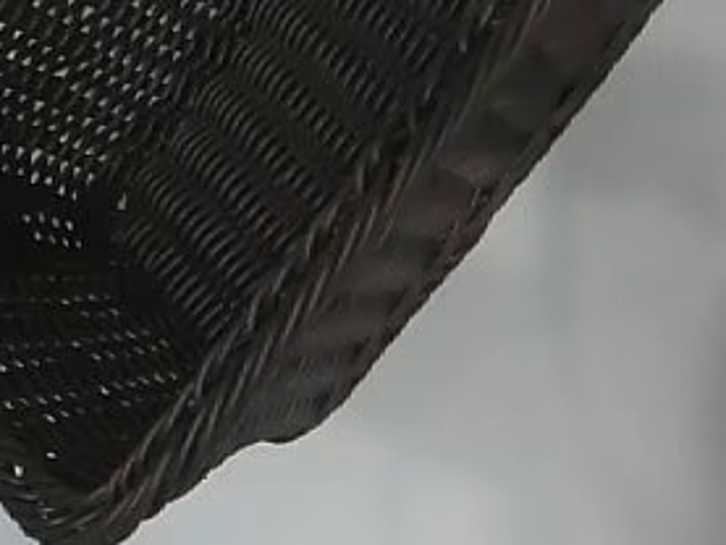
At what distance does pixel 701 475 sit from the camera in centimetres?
35.2

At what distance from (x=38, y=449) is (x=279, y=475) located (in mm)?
79

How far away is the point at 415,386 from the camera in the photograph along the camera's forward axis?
0.409 metres

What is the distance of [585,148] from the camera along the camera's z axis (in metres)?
0.399

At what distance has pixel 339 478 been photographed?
1.359ft

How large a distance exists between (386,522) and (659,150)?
0.448 feet

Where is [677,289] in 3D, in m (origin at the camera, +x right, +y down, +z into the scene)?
(0.088, 0.005, 0.371)

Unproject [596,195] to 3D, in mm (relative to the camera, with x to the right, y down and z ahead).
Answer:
(69, -23, 393)

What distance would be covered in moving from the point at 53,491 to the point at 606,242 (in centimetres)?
16.6

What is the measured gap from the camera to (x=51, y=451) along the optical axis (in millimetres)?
381

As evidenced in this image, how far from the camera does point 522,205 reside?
40.5 centimetres

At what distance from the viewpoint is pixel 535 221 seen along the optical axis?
1.317ft

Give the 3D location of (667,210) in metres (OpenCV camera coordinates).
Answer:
(0.087, -0.018, 0.379)

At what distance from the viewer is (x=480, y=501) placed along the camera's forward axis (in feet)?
1.266

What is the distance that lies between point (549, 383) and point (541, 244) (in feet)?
0.141

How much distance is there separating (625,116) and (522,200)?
0.040 meters

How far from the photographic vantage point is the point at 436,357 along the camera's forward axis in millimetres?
408

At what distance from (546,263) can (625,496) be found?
7.5 centimetres
